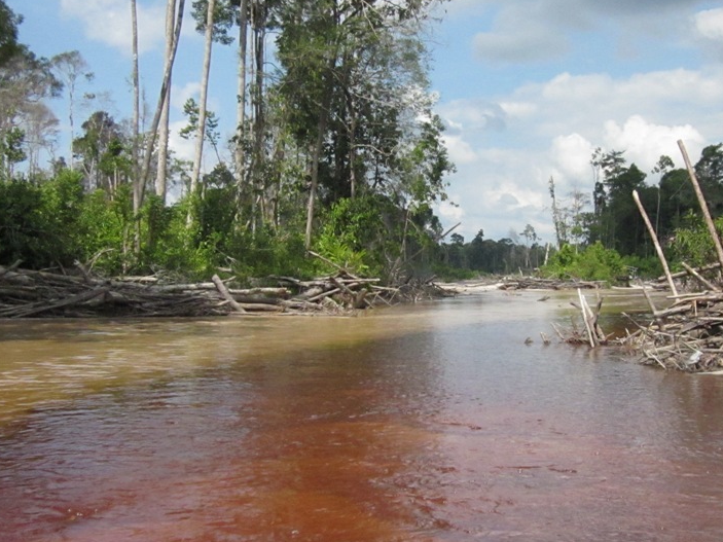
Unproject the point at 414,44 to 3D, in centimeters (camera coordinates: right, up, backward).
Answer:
(192, 812, -2441)

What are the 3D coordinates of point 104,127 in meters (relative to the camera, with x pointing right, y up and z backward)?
(-20.82, 11.66, -54.81)

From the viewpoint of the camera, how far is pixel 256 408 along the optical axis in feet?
18.5

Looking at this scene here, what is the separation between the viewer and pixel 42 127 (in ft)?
160

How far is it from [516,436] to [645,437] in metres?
0.94

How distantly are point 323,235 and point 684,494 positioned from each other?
69.2ft

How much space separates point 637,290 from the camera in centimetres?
3608

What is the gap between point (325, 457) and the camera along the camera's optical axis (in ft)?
13.9

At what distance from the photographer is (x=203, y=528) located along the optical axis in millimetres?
3055

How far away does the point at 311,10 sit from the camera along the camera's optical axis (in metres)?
25.4

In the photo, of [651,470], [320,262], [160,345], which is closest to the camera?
[651,470]

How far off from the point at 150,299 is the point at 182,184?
38.8m

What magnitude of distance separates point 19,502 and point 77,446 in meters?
1.05

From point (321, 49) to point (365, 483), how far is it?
69.8 feet

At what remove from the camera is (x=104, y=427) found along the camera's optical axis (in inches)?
194

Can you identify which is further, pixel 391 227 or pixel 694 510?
pixel 391 227

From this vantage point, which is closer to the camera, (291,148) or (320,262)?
(320,262)

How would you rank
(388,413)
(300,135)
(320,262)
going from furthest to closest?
(300,135) > (320,262) > (388,413)

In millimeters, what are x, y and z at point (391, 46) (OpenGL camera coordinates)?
(1064, 8030, -24336)

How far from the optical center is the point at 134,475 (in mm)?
3790

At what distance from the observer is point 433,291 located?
29385mm

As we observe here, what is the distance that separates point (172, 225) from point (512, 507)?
19.1 metres

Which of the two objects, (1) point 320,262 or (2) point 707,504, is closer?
(2) point 707,504
